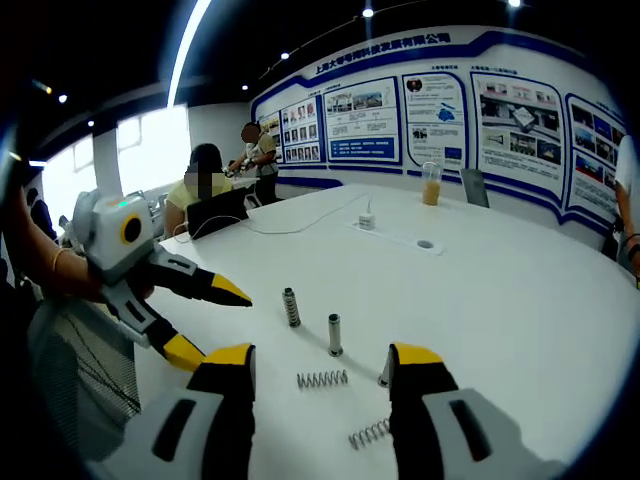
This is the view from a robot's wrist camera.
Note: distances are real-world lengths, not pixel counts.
Q: distance between the spot at (271, 322) and the spot at (485, 206)?
Answer:
132.4 cm
Which one's nearer, the spot at (451, 113) or the spot at (485, 206)?
Answer:
the spot at (485, 206)
Under 72 cm from the camera, the spot at (480, 181)? (yes/no)
Answer:
no
Camera-to-spot at (331, 98) range?
Answer:
240.4 cm
Determine the additional camera distance of the spot at (363, 277) over the spot at (271, 322).
Answer:
8.7 cm
the depth at the spot at (459, 293)?
Answer:
28.9 cm
